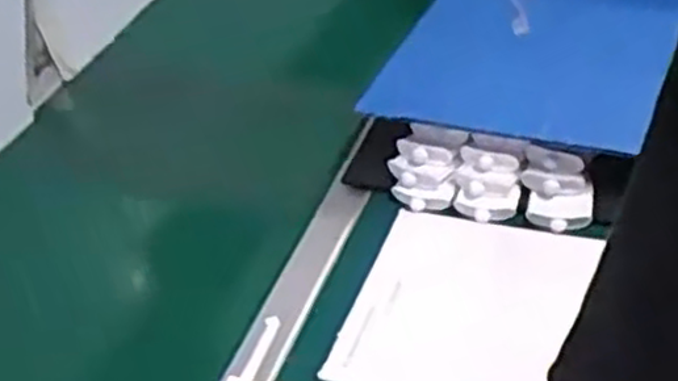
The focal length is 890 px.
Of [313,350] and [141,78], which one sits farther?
[141,78]

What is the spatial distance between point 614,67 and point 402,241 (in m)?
0.50

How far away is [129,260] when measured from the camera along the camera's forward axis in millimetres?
1192

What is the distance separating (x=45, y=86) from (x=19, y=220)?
16.9 centimetres

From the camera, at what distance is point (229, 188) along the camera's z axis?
1178mm

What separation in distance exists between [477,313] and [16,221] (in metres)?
0.60

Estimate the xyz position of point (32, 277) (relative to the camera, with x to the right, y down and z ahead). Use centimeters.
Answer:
(-37.5, 10.7, 113.3)

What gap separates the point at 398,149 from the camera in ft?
2.79

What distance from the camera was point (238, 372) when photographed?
0.74 metres

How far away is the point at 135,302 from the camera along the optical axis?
123.0cm

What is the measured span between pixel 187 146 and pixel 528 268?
0.53 m

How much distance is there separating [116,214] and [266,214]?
0.20 metres

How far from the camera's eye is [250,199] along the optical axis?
119.5 cm

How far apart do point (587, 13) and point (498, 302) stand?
0.51 metres

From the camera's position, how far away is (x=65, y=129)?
108.6 cm

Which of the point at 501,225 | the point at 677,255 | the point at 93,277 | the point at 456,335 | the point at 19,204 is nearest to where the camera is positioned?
the point at 677,255

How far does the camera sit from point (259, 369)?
73.1 centimetres

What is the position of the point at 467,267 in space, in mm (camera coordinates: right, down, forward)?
(112, 67, 771)

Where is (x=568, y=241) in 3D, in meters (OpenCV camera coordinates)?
(0.201, 0.045, 0.771)

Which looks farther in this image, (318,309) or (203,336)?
(203,336)

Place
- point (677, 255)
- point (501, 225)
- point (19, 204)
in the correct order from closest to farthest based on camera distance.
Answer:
1. point (677, 255)
2. point (501, 225)
3. point (19, 204)

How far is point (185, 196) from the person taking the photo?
1.17 m

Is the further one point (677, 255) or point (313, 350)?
point (313, 350)
